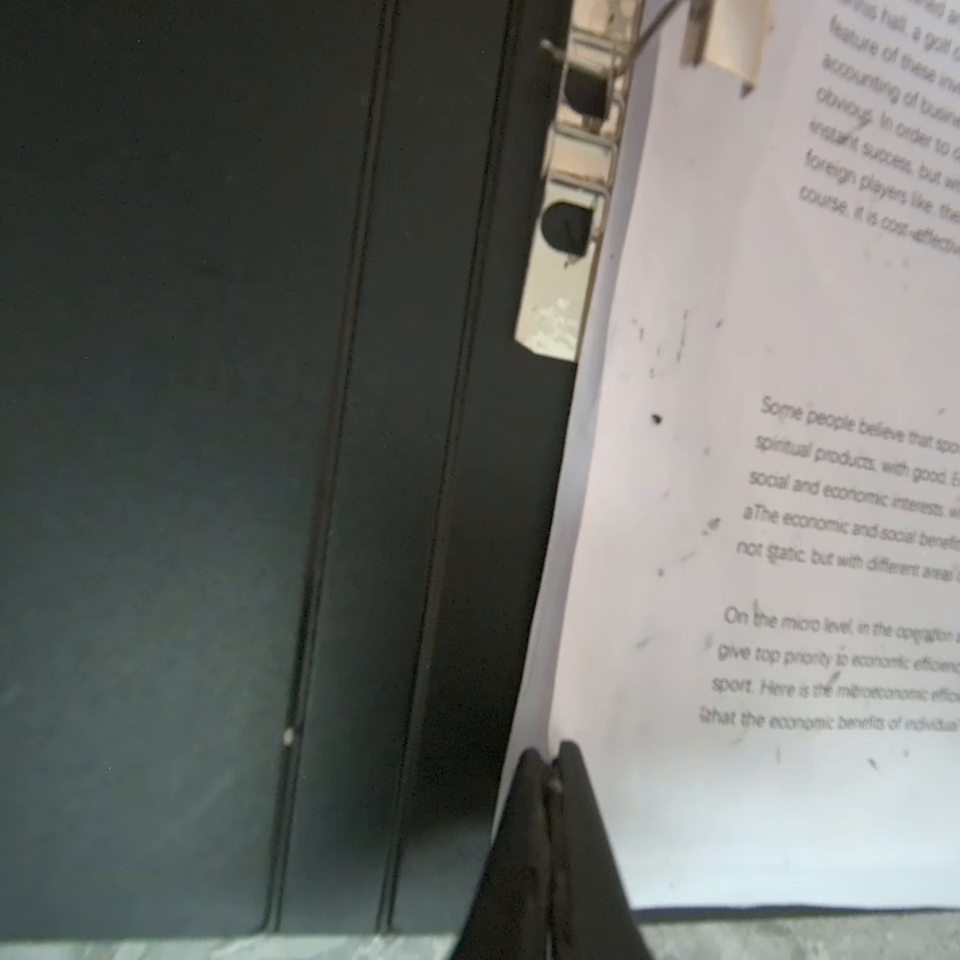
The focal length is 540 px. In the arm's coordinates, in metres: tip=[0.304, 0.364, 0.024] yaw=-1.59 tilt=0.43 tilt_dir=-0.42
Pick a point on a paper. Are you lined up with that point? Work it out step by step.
Paper: at (954, 588)
Going straight down, the gripper lands at: (530, 752)
Error right in the picture ~ 0.095 m
Error up in the picture ~ 0.024 m
Picture right, in the arm's axes = (cos(yaw), sin(yaw)) = (cos(-1.59), sin(-1.59)) = (-0.019, -1.000)
Picture up, in the arm's axes = (-sin(yaw), cos(yaw)) = (1.000, -0.019)
Move = error right * picture right + error up * picture up = 0.095 * (-0.019, -1.000) + 0.024 * (1.000, -0.019) = (0.022, -0.095) m
New position = tip + move = (0.304, 0.364) + (0.022, -0.095) = (0.326, 0.269) m
Length of the move = sqrt(0.022**2 + (-0.095)**2) = 0.098 m
Lined up (within 0.02 m)? 0.098 >= 0.02, so no
